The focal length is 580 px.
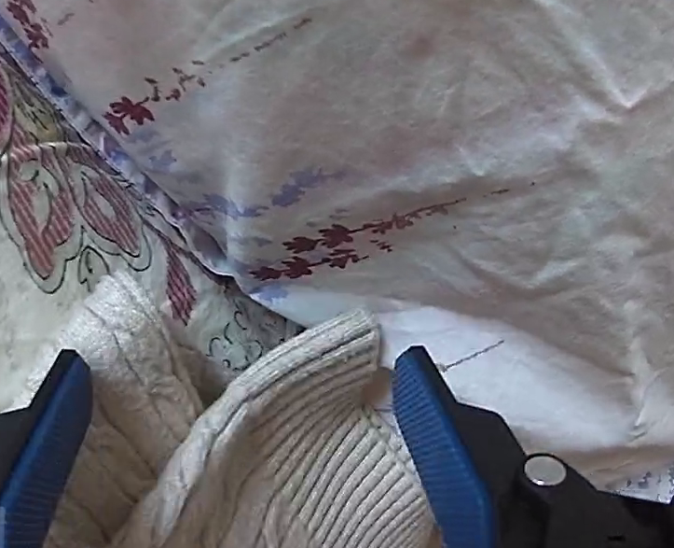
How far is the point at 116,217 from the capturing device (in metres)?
0.156

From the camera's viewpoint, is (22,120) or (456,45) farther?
(22,120)

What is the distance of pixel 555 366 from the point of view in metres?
0.173

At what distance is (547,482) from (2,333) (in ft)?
0.386

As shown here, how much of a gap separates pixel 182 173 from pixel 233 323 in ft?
0.213

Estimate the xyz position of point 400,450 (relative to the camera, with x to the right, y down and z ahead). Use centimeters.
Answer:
(2.6, 6.8, 21.5)

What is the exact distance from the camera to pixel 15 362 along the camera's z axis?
119 millimetres

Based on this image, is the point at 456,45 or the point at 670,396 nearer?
the point at 456,45

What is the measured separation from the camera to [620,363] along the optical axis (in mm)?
171

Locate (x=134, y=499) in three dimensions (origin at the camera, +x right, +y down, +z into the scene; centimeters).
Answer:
(-4.6, 5.4, 12.2)

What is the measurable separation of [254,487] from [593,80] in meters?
0.136

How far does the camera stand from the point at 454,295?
0.535ft

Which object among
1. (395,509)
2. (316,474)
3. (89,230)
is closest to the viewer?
(89,230)

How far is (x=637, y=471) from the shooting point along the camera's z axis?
0.249 metres

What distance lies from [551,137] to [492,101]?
1.7 centimetres

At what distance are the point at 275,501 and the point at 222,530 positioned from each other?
0.089 ft

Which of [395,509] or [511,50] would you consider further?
[395,509]

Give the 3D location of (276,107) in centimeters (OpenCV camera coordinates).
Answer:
(-1.3, -3.6, 11.9)

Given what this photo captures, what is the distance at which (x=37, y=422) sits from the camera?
0.085 meters

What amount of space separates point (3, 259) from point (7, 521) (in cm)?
7.7

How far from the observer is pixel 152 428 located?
0.130 m

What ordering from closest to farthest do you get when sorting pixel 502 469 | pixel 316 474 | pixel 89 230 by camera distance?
pixel 502 469, pixel 89 230, pixel 316 474

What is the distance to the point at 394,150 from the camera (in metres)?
0.125
